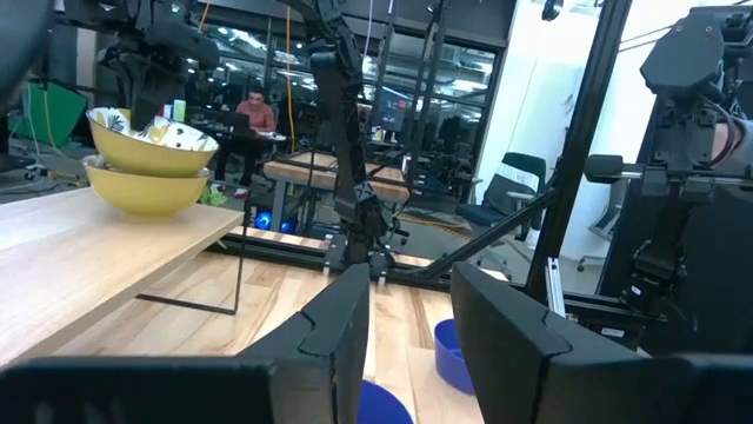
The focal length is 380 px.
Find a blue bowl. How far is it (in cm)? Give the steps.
Pixel: (448, 355)
Endpoints: (439, 323), (457, 389)
Span in pixels = √((457 − 439)² + (389 − 323)²) = 68 px
Actual span ≈ 9.2 cm
Depth = focal length × actual span / span in pixels = 380 × 9.2 / 68 = 51.4 cm
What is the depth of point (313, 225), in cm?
306.8
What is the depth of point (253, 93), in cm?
381.4
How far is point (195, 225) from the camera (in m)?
0.422
